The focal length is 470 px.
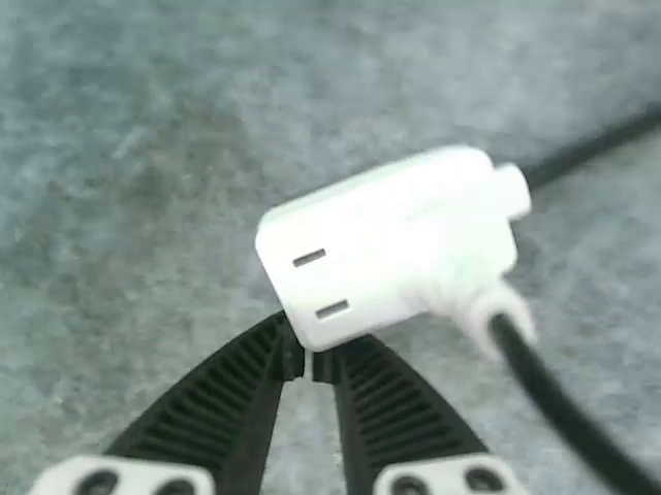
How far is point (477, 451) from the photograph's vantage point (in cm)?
8.2

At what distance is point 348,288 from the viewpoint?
10.7 centimetres

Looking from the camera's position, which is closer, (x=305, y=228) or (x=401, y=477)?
(x=401, y=477)

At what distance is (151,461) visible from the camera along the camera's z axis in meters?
0.076

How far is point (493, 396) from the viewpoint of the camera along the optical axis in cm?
14.2

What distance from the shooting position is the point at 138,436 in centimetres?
8.0

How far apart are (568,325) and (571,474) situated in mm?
54

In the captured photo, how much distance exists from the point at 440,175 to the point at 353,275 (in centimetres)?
2.9

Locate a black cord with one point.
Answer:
[558, 392]

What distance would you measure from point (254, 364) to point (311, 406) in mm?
52

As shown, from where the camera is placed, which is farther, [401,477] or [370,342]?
[370,342]

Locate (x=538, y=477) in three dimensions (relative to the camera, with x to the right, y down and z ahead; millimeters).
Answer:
(68, 76, 151)

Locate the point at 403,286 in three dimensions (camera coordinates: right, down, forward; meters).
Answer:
(0.018, 0.010, 0.106)

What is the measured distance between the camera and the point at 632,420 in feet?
0.463

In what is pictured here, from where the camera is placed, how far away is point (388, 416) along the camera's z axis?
88 millimetres

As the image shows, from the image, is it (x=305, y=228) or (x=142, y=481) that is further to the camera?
(x=305, y=228)

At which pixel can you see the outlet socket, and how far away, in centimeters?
(383, 243), 10.3 centimeters

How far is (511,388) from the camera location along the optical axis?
0.464 ft

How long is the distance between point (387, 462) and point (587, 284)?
0.084 metres
